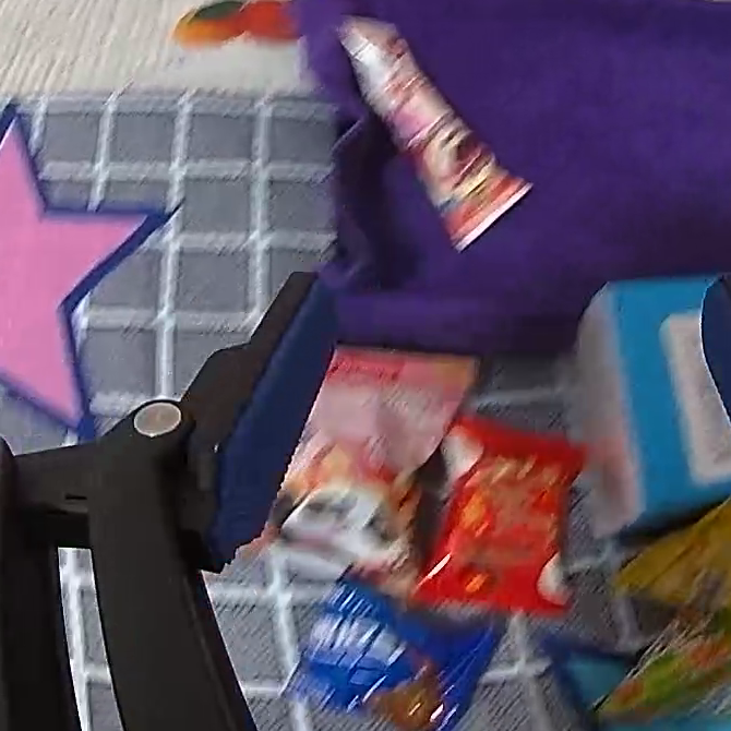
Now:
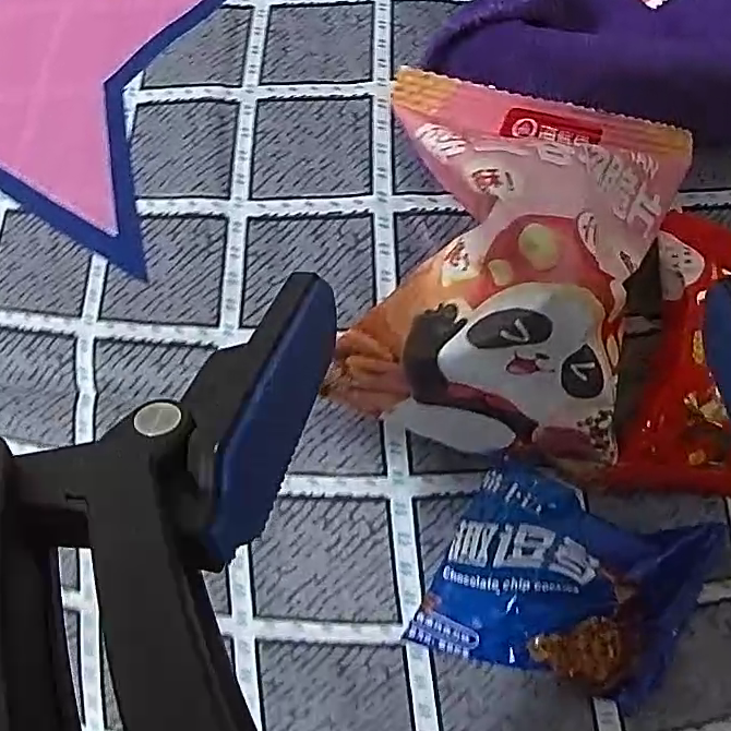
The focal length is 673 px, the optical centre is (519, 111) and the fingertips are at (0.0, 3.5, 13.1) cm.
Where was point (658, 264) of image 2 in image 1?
[443, 456]
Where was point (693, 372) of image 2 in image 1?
[470, 526]
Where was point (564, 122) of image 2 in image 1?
[373, 363]
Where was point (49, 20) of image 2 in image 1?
[10, 244]
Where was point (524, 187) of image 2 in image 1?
[334, 417]
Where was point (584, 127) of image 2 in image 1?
[387, 365]
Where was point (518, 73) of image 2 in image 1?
[345, 321]
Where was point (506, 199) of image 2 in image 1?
[322, 426]
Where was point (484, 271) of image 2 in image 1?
[315, 467]
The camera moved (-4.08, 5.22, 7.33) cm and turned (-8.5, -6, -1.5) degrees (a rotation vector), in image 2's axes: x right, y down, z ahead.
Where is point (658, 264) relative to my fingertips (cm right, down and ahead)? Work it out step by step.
In image 1: (443, 456)
Lens distortion: too large to triangulate
Depth by eye ~ 16.6 cm
Right of the camera = (x - centre x) * depth / focal length = (658 - 519) * 16.6 / 673 = 3.4 cm
Down from the camera = (y - centre y) * depth / focal length = (264 - 111) * 16.6 / 673 = 3.8 cm
Offset = (right, down, depth) - fingertips = (3.4, 3.8, 16.6) - (0.0, 3.5, 13.1) = (3.4, 0.3, 3.5) cm
Between the fingers? no
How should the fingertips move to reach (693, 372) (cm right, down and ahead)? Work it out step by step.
In image 1: (470, 526)
Lens distortion: too large to triangulate
Depth by eye ~ 14.8 cm
Right of the camera ~ 4.1 cm
Down from the camera ~ 6.2 cm
Offset = (right, down, depth) - fingertips = (4.1, 6.2, 14.8) - (0.0, 3.5, 13.1) = (4.1, 2.7, 1.7) cm
Between the fingers? no
